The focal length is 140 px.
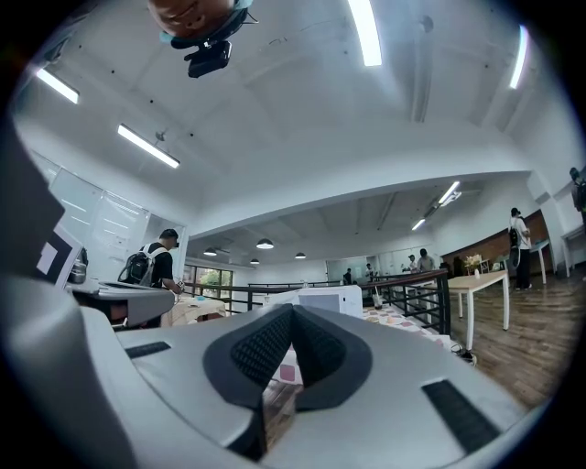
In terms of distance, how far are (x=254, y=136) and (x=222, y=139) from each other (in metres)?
0.597

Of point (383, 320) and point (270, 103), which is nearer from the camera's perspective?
point (383, 320)

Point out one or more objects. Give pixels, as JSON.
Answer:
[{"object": "microwave", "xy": [322, 298]}]

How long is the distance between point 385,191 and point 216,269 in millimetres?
5390

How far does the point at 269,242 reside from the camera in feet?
12.349

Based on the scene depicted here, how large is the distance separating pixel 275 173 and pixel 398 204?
3031 millimetres

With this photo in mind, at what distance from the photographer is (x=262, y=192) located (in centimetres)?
224.9

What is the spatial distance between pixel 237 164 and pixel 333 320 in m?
3.045

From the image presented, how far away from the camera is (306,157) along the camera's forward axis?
6.668ft

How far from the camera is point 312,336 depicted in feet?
0.256

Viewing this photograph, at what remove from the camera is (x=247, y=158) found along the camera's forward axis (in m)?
2.401

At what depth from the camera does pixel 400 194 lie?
264.2 cm

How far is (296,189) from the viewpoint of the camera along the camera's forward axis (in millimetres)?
2003

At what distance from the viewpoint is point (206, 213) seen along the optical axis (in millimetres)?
2856

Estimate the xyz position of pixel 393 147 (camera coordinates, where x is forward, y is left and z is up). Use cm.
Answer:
(153.2, -139.4, 118.2)

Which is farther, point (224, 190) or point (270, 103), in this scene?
point (224, 190)

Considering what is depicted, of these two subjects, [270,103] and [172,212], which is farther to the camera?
[172,212]

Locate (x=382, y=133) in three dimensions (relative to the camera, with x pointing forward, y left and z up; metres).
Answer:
(1.609, -1.316, 1.474)
